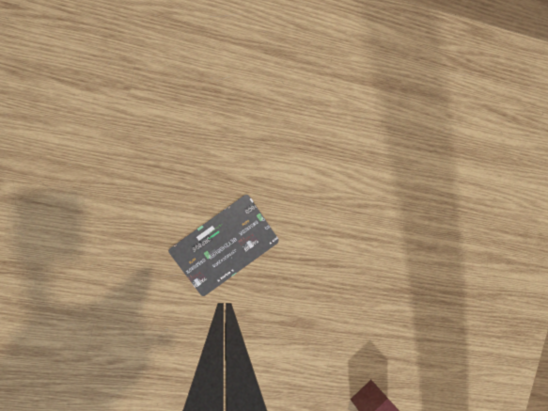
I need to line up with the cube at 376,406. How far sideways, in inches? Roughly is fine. Around 6in to the right.
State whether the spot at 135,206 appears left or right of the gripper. I'd say left.
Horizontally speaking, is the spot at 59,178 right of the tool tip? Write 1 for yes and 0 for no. 0
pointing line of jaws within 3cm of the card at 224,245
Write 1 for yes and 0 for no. 0
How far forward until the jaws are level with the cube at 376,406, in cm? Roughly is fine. I'd say 13cm.
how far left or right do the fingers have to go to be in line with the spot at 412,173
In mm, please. Close to 177mm to the right.
